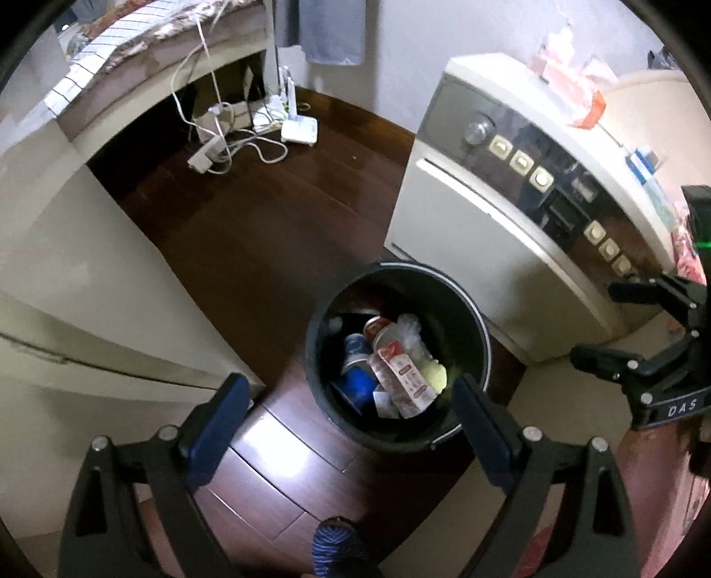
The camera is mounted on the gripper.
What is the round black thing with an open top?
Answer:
A trash bin
Which would the camera see as farther away: the trash bin at (471, 311) or the wood floor at (285, 449)?
Answer:
wood floor
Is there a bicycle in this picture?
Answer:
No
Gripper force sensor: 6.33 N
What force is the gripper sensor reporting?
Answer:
6.33 N
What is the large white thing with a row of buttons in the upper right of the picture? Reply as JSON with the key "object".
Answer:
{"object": "washing machine"}
